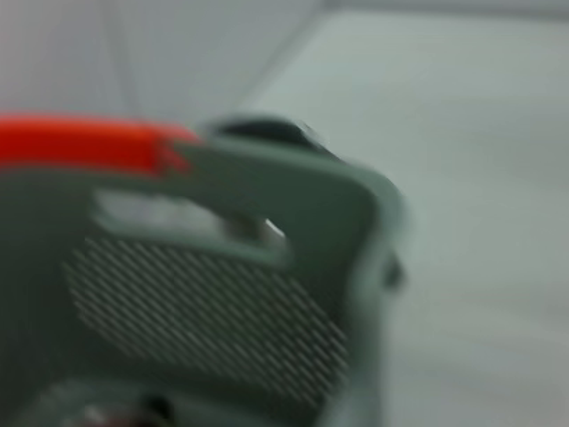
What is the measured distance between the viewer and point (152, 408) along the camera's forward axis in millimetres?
473

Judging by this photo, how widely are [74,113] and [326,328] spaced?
25.7 cm

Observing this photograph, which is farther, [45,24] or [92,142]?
[45,24]

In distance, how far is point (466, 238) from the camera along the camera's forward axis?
592 millimetres

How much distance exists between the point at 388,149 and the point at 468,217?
0.108 metres

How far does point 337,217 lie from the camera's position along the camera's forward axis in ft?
1.206

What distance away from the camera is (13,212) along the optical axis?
442 mm

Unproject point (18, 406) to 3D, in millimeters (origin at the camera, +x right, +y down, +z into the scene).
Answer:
(-158, 115, 500)

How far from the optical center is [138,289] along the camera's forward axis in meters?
0.461

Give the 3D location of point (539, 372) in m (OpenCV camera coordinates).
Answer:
(0.146, 0.091, 0.494)

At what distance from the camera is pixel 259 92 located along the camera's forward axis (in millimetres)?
793

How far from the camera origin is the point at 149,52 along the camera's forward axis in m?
0.632

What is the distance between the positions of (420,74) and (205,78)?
8.01 inches

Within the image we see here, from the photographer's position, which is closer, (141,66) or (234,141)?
(234,141)

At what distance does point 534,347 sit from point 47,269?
11.25 inches

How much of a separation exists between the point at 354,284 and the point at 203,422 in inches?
8.82

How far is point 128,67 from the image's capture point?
0.612 m

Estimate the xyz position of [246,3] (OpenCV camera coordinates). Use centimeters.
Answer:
(-3.3, -18.6, 75.5)

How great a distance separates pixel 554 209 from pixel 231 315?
0.909 ft

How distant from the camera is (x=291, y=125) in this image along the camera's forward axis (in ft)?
1.779

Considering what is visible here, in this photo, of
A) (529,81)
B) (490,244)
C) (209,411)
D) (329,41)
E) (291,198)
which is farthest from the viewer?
(329,41)

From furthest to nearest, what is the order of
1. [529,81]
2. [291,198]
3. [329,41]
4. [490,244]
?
1. [329,41]
2. [529,81]
3. [490,244]
4. [291,198]
